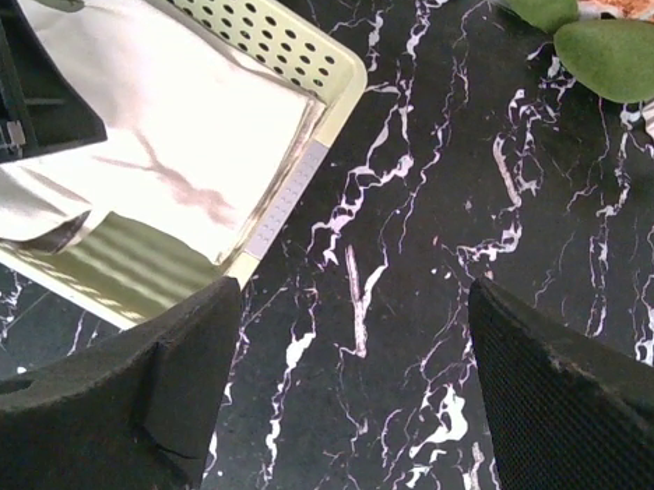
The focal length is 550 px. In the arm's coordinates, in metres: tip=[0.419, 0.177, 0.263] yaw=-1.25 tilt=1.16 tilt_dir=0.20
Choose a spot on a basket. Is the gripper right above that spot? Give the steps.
Basket: at (129, 272)
Where the gripper would land: (262, 340)
Offset right in the picture ~ -0.088 m
Offset up in the picture ~ 0.040 m
Picture right, in the arm's axes = (cos(yaw), sin(yaw)) = (cos(-1.25), sin(-1.25)) = (0.315, -0.949)
Picture up, in the arm's axes = (-sin(yaw), cos(yaw)) = (0.949, 0.315)
Move = offset right * picture right + offset up * picture up = -0.088 * (0.315, -0.949) + 0.040 * (0.949, 0.315) = (0.010, 0.096) m
Goal = tip + move = (0.419, 0.177) + (0.010, 0.096) = (0.429, 0.273) m
Distance to move = sqrt(0.010**2 + 0.096**2) = 0.097 m
Lined up (within 0.02 m)? 0.097 >= 0.02, so no
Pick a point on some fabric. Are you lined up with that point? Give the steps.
Fabric: at (203, 126)
Where the gripper would land: (262, 340)
Offset right in the picture ~ -0.049 m
Offset up in the picture ~ 0.130 m
Picture right, in the arm's axes = (cos(yaw), sin(yaw)) = (cos(-1.25), sin(-1.25)) = (0.315, -0.949)
Picture up, in the arm's axes = (-sin(yaw), cos(yaw)) = (0.949, 0.315)
Move = offset right * picture right + offset up * picture up = -0.049 * (0.315, -0.949) + 0.130 * (0.949, 0.315) = (0.108, 0.087) m
Goal = tip + move = (0.419, 0.177) + (0.108, 0.087) = (0.527, 0.264) m
Distance to move = sqrt(0.108**2 + 0.087**2) = 0.139 m
Lined up (within 0.02 m)? 0.139 >= 0.02, so no
